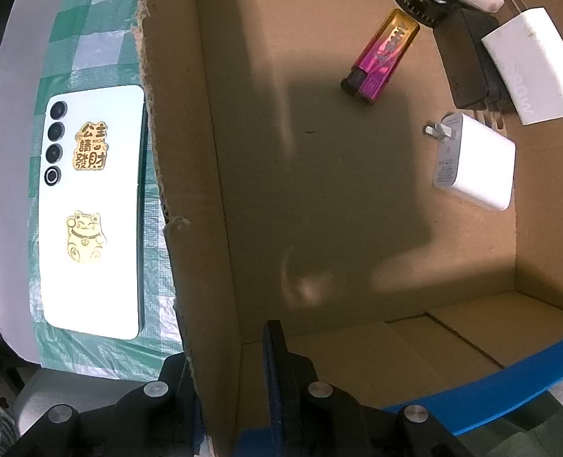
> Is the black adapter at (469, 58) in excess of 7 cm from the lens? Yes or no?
Yes.
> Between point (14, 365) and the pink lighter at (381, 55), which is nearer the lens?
The pink lighter at (381, 55).
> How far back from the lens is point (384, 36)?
17.1 cm.
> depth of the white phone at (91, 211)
17.1 cm.
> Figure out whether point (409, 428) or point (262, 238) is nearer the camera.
Point (409, 428).
